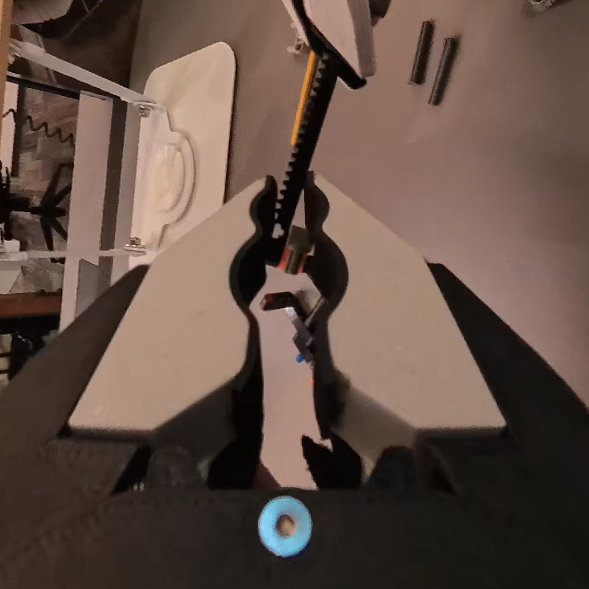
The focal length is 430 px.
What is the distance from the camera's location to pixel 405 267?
0.09 m

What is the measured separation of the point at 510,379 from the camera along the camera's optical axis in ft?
0.24

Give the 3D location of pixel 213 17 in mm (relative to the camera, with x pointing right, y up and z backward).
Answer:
(-69, 242, -339)

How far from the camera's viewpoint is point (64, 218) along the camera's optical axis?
272.3 centimetres

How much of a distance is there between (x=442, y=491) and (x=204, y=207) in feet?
1.06

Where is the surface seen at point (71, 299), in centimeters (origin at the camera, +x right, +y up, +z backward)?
(-31.6, 0.1, -62.1)

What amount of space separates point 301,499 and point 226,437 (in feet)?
0.09

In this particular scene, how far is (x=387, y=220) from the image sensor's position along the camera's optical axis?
23.1 cm

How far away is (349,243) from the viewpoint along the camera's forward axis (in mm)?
100

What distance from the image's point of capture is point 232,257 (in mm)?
96

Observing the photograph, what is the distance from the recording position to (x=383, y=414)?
6.9cm

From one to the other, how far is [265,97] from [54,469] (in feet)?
0.95

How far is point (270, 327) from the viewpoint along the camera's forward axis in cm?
30.8

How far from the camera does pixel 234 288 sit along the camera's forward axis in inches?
3.54

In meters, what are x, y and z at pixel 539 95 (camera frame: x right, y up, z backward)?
(0.103, 0.085, -0.171)
